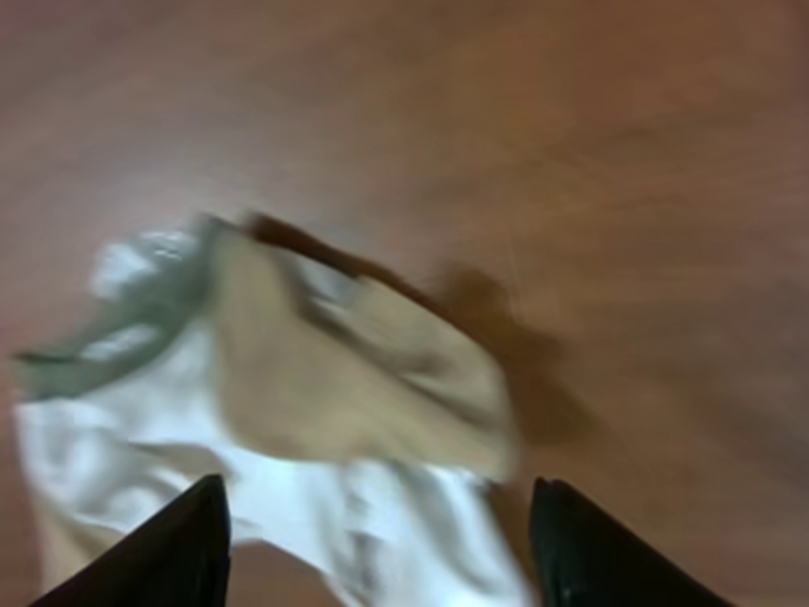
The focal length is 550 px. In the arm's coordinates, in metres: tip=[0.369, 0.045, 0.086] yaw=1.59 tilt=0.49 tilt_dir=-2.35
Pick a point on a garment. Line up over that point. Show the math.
Garment: pixel (385, 521)
Going straight down, the gripper lands at: (491, 385)
Error right in the image ≈ -0.034 m
Error up in the image ≈ -0.048 m
Image right, in the arm's axes = (cos(yaw), sin(yaw)) = (cos(1.59), sin(1.59)) = (-0.019, 1.000)
Image up, in the arm's axes = (-sin(yaw), cos(yaw)) = (-1.000, -0.019)
Move = error right * image right + error up * image up = -0.034 * (-0.019, 1.000) + (-0.048) * (-1.000, -0.019) = (0.049, -0.033) m
New position = tip + move = (0.369, 0.045) + (0.049, -0.033) = (0.418, 0.012) m
Distance to move = sqrt(0.049^2 + (-0.033)^2) = 0.059 m
Already lined up (within 0.02 m)? 0.059 >= 0.02, so no
